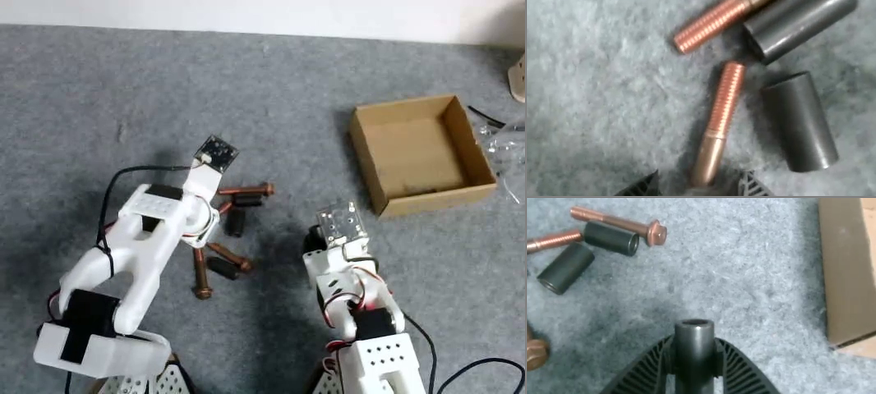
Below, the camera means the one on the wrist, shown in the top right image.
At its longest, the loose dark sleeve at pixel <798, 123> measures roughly 3.5cm.
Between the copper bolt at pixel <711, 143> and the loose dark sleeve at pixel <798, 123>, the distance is 3.2cm.
